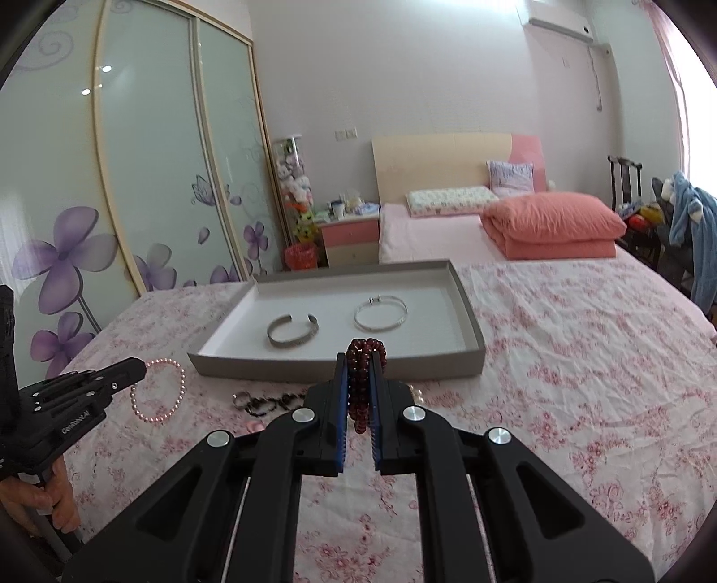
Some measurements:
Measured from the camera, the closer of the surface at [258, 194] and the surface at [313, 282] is the surface at [313, 282].
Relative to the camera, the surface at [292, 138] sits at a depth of 1.91 m.
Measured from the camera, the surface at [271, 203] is 2.19 m away.
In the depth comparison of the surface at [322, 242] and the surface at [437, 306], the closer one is the surface at [437, 306].
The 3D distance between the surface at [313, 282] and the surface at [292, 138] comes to 1.95 m.
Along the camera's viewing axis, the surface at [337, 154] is 2.11 m out.
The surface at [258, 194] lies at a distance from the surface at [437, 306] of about 1.99 m.
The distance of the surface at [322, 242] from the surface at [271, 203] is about 0.57 m.
